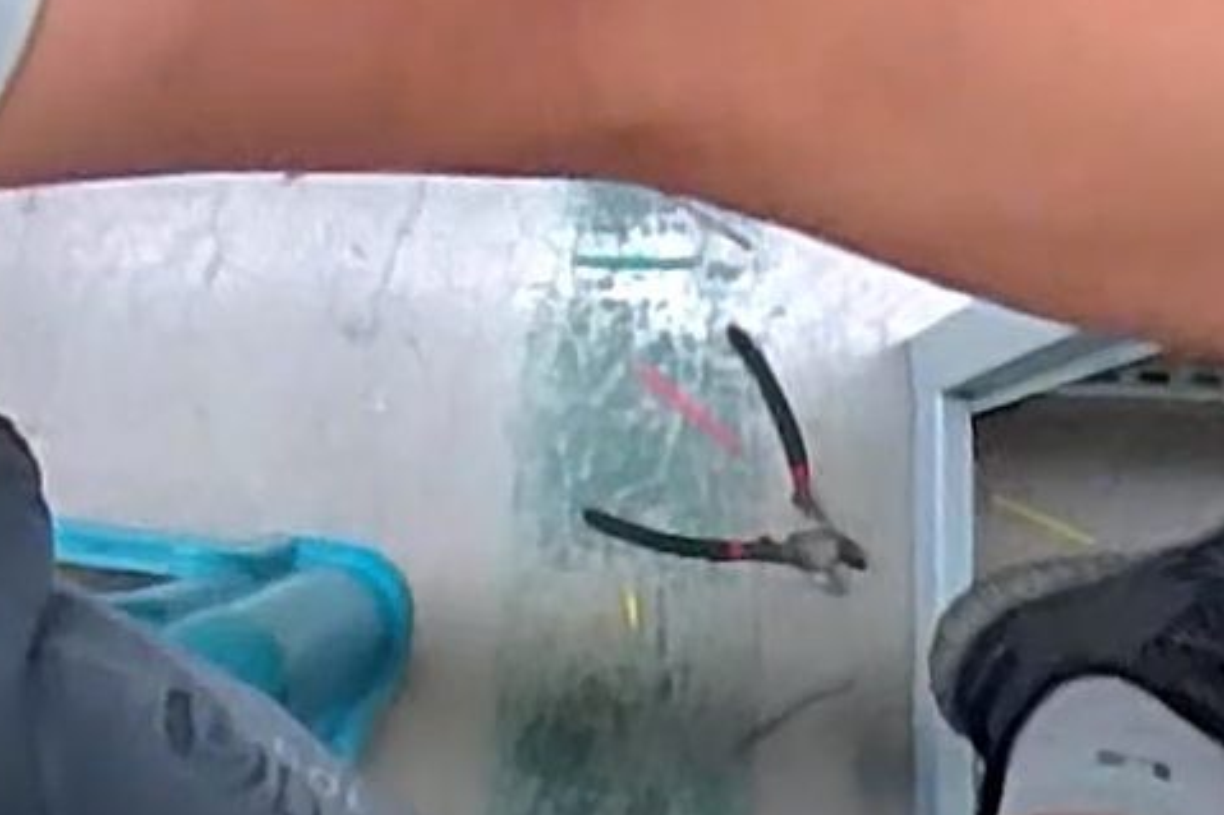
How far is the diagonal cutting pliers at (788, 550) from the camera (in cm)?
107.2
